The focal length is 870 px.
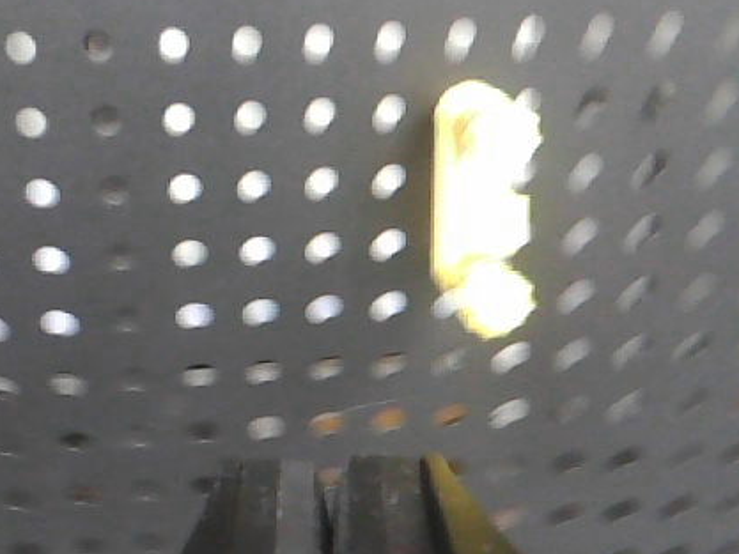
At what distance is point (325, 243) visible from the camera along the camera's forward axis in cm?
20.9

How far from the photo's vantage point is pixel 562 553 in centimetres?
24.7

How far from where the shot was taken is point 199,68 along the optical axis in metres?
0.194

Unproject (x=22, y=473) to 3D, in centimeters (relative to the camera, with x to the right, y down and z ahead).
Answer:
(-8.7, 5.0, 21.9)

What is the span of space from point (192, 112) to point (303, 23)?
3.2cm

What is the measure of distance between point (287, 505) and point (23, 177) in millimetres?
128

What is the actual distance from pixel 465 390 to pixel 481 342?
1.3cm

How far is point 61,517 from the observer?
22.4 centimetres

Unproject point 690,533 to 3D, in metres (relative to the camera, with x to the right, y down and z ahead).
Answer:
(0.089, 0.072, 0.252)

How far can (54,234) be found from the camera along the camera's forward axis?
20.0 cm

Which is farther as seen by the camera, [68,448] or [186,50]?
[68,448]

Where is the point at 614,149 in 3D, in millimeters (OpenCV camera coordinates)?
(58, -30, 213)

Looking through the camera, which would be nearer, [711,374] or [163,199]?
[163,199]

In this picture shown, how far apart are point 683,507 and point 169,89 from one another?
17.6 cm

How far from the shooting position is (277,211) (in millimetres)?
206

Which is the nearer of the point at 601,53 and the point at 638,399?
the point at 601,53

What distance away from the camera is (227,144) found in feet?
0.656

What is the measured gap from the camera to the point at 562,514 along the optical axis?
243 mm

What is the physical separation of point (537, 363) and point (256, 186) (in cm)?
8.4

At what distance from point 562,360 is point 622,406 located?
0.86 inches

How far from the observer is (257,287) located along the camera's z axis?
21.0cm
